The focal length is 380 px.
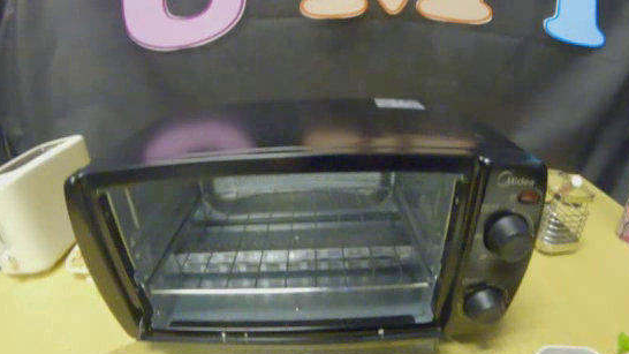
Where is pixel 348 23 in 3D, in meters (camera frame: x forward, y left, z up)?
(0.632, -0.051, 0.324)

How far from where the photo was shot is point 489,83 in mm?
666

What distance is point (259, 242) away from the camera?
1.363 ft

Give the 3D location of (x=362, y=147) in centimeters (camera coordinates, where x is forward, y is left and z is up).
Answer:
(23.3, -2.9, 2.2)

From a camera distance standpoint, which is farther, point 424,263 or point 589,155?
point 589,155

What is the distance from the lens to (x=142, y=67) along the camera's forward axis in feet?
2.243

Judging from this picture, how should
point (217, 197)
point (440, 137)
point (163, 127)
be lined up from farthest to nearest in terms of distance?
point (217, 197) > point (163, 127) > point (440, 137)

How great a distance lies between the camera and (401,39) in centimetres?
64.1

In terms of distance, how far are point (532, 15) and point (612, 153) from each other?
0.424m

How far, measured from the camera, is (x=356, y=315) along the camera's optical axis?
0.289 meters

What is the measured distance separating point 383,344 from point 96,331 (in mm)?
296

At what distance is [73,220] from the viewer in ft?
0.768

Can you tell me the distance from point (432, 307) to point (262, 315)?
14.4 cm

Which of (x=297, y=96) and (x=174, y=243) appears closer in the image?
(x=174, y=243)

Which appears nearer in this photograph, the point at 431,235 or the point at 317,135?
the point at 317,135

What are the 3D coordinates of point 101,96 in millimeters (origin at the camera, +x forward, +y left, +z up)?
(703, 451, 226)

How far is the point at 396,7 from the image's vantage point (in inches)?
24.06

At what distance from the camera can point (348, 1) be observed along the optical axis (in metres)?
0.610

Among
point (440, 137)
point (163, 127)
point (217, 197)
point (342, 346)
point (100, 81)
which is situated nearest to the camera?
point (440, 137)

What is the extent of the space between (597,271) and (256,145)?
439 mm

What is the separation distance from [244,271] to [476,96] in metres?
0.581

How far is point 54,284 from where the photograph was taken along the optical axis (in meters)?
0.400

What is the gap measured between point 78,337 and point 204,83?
550 mm
